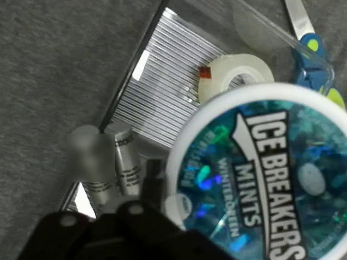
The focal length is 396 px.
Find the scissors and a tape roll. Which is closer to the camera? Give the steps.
Scissors: at (301, 21), depth: about 31.3 cm
Tape roll: at (224, 72), depth: about 26.8 cm
Depths: 26.8 < 31.3
Answer: tape roll
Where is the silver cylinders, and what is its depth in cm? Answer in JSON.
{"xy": [125, 156], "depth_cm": 19.9}
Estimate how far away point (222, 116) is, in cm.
14.1
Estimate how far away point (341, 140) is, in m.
0.141
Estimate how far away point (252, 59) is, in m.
0.269
